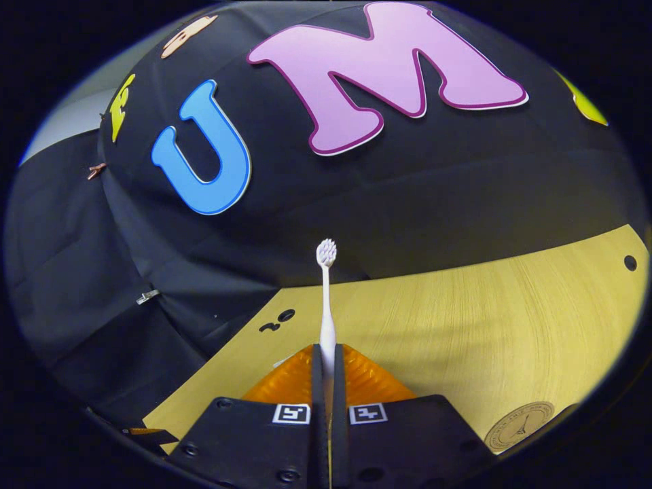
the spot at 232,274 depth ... 24 inches
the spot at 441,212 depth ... 12 inches
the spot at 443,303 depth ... 13 inches
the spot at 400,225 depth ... 14 inches
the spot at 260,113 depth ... 11 inches
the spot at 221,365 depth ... 15 inches
